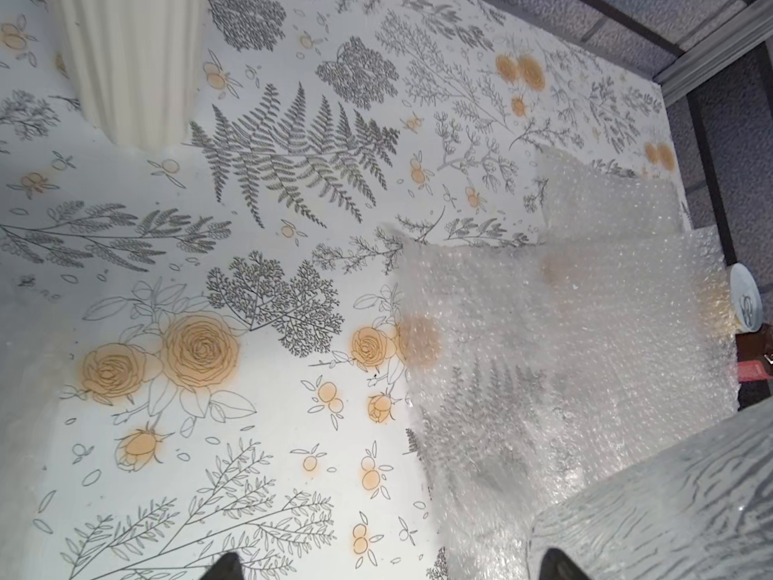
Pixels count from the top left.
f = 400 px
Looking at a transparency of this image from the side where it reads correctly, is the white vase to the right or left? Left.
To reach the white vase from the image centre, should the gripper move away from or towards the image's left edge? Towards.
